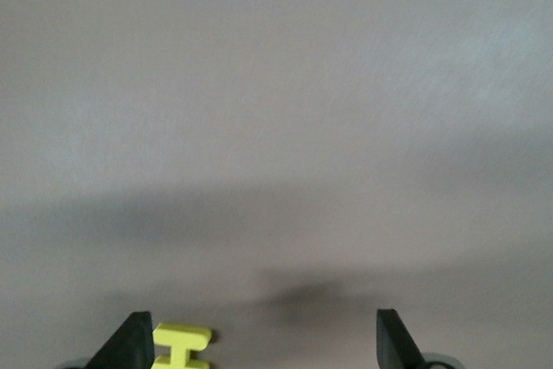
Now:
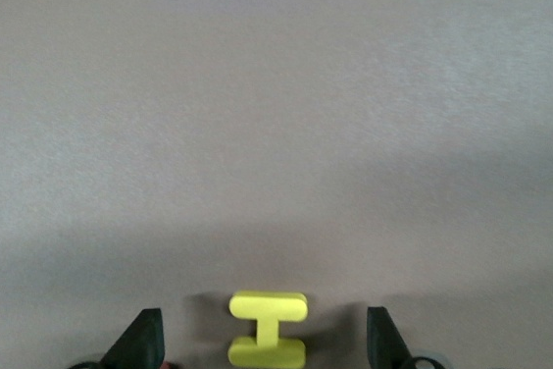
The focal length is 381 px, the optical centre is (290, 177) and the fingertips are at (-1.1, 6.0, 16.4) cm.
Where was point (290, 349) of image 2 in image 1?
out of view
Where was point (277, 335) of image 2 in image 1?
[185, 358]
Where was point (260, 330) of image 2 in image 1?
[173, 354]
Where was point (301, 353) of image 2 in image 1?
out of view
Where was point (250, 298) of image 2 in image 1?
[168, 331]
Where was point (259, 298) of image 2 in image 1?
[175, 331]
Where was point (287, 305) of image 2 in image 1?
[194, 338]
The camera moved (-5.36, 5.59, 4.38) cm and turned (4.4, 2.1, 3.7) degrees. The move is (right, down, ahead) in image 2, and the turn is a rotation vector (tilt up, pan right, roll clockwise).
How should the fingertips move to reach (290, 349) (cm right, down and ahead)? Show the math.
Match in image 1: out of view, so can't triangulate
Estimated depth ≈ 15.7 cm
Right of the camera = (x - centre x) * depth / focal length = (290 - 290) * 15.7 / 381 = 0.0 cm
Down from the camera = (y - centre y) * depth / focal length = (349 - 177) * 15.7 / 381 = 7.1 cm
From the fingertips = (right, down, depth) - fingertips = (0.0, 7.1, 15.7) - (-1.1, 6.0, 16.4) = (1.1, 1.1, -0.7) cm
Between the fingers? maybe
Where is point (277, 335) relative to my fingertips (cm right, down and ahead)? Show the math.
Match in image 1: (185, 358)
Lens distortion: small
Corrected for the turn = (185, 358) rotated by (-4.4, -2.1, -3.7) degrees = (179, 405)
Parallax in x = 179 - 277 = -98 px
Pixels from centre = 179 - 290 = -111 px
Depth = (focal length * move right - pixels from centre * move ahead) / parallax = (381 * (-5.36) - (-111) * 4.38) / (-98) = (-2042.16 - (-486.18)) / (-98) = -1555.98 / (-98) = 15.9 cm
Right of the camera = (x - centre x) * depth / focal length = (277 - 290) * 15.9 / 381 = -0.5 cm
Down from the camera = (y - centre y) * depth / focal length = (335 - 177) * 15.9 / 381 = 6.6 cm
From the fingertips = (right, down, depth) - fingertips = (-0.5, 6.6, 15.9) - (-1.1, 6.0, 16.4) = (0.6, 0.6, -0.5) cm
Between the fingers? yes
